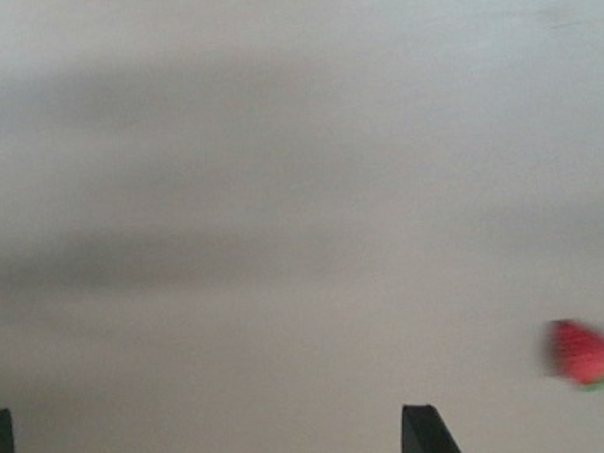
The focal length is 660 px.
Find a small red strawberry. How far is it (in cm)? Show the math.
Pixel: (589, 357)
Endpoints: (570, 377), (595, 331)
Apparent span = sqrt((595 - 570)^2 + (377 - 331)^2) = 52 px
Actual span: about 2.9 cm
Distance from the camera = focal length * actual span / apparent span = 660 * 2.9 / 52 = 36.8 cm
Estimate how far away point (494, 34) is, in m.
0.340
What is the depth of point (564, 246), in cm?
35.9
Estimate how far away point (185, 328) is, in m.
0.389
